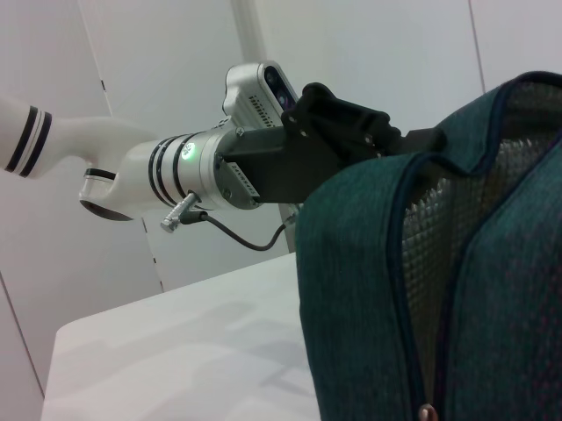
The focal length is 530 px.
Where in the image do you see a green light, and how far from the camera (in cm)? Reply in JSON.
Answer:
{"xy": [186, 149], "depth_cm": 35.6}

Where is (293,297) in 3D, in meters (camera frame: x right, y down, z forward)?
(0.008, 0.101, 0.627)

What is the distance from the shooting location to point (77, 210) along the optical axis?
1.54 metres

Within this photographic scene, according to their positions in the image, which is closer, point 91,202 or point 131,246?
point 91,202

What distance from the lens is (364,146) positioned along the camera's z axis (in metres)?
0.28

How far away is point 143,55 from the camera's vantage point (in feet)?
4.90

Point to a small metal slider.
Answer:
(428,412)

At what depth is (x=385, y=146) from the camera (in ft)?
0.90

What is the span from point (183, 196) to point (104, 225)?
1286 mm

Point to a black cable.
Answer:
(261, 248)

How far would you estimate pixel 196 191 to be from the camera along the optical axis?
0.35 meters

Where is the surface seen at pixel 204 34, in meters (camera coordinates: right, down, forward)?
(-0.232, -0.498, 1.499)

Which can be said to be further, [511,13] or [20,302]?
[20,302]

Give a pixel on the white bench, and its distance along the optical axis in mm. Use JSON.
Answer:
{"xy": [176, 352], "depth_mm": 540}

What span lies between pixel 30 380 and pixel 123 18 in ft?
3.54

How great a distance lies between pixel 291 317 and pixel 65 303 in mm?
1211

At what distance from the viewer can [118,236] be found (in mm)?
1581

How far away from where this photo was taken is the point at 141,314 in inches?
27.15

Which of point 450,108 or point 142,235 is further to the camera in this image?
point 142,235

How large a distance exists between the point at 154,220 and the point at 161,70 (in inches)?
17.15

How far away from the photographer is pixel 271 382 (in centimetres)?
43.3
